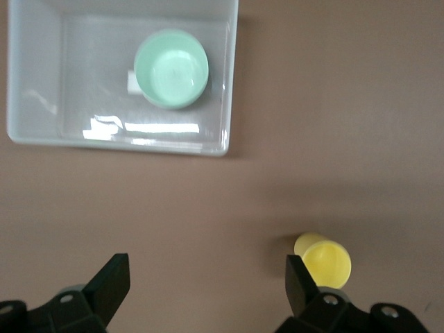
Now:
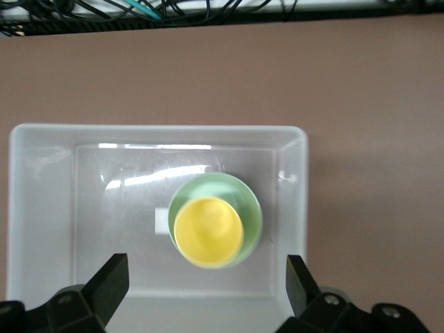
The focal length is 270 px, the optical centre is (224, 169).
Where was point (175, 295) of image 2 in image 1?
[142, 143]
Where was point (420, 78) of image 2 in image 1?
out of view
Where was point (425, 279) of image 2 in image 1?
[345, 138]
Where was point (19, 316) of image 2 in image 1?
on the gripper
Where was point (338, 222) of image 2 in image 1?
[277, 88]
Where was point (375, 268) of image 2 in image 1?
[306, 127]
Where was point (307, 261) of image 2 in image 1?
[250, 120]
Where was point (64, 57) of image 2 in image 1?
out of view
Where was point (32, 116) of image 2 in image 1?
out of view
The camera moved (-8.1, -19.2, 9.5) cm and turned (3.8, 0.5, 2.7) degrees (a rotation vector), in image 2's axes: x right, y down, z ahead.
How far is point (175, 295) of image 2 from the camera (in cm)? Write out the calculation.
Match in image 1: (142, 143)
Lens distortion: small
Corrected for the turn = (142, 143) rotated by (-3.8, -0.5, -2.7) degrees = (139, 165)
Parallax in y = 165 - 295 = -130 px
Pixels from centre = 165 - 169 = -4 px
Depth = (focal length * move down - pixels from centre * move ahead) / parallax = (270 * (-19.2) - (-4) * 9.5) / (-130) = (-5184 - (-38)) / (-130) = -5146 / (-130) = 39.6 cm
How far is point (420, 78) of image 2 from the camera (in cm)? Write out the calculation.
Match in image 1: out of view, so can't triangulate
Estimated depth ≈ 38.6 cm
